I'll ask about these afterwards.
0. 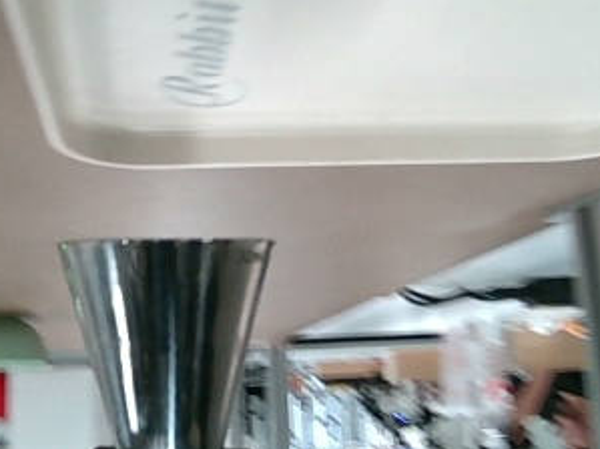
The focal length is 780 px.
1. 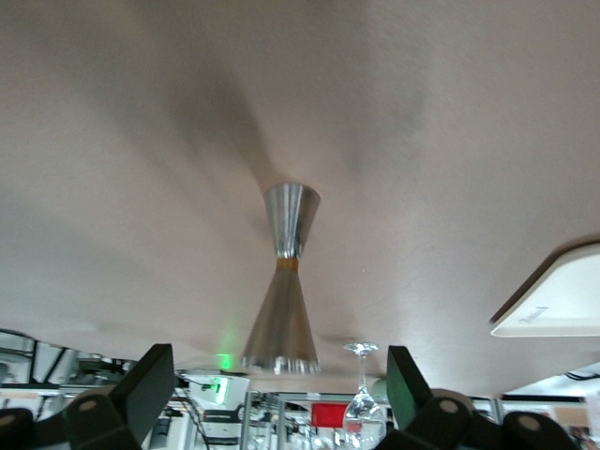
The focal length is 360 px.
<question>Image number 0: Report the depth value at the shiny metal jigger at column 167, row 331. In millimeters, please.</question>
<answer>129 millimetres</answer>
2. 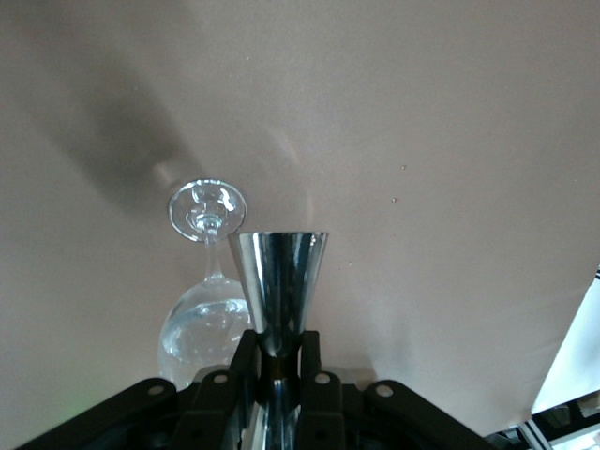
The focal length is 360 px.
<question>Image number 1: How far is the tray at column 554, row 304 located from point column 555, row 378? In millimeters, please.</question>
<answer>835 millimetres</answer>
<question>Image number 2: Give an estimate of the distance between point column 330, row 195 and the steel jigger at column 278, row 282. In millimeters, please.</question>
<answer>232 millimetres</answer>
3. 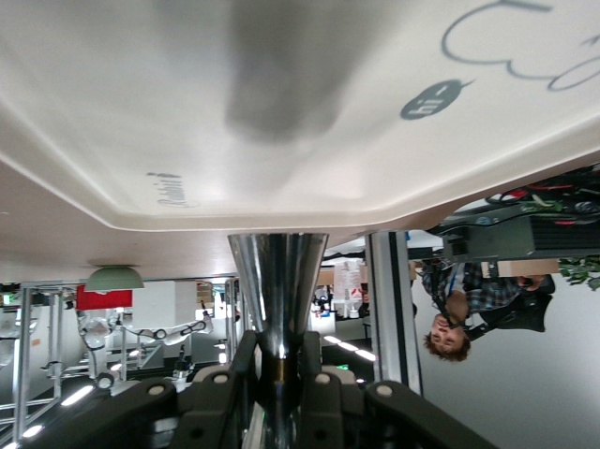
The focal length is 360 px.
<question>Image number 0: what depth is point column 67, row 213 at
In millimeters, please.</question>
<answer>407 millimetres</answer>
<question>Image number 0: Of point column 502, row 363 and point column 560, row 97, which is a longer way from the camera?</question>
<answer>point column 502, row 363</answer>
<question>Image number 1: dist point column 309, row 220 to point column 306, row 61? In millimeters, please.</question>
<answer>118 millimetres</answer>
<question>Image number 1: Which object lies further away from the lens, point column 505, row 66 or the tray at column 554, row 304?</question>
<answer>the tray at column 554, row 304</answer>
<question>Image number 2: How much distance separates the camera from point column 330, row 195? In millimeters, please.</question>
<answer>357 millimetres</answer>
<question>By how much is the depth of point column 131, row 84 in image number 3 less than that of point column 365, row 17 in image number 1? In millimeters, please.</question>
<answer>40 millimetres</answer>
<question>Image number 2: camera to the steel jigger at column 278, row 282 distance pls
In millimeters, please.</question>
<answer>134 millimetres</answer>
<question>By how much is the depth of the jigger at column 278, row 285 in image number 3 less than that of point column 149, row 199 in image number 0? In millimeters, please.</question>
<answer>260 millimetres</answer>
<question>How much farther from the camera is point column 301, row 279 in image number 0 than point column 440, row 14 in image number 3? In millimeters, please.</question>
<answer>632 millimetres</answer>
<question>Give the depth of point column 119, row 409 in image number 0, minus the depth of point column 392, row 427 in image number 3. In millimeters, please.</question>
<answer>32 millimetres</answer>
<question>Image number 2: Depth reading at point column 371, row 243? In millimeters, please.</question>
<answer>416 millimetres</answer>
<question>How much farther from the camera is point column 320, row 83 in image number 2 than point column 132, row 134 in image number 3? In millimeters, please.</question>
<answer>144 millimetres</answer>
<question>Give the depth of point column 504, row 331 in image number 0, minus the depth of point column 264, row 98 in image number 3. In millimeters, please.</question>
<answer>1327 millimetres</answer>
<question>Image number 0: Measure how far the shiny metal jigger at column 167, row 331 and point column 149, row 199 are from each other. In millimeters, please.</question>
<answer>268 millimetres</answer>
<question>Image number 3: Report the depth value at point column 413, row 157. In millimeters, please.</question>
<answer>185 millimetres</answer>
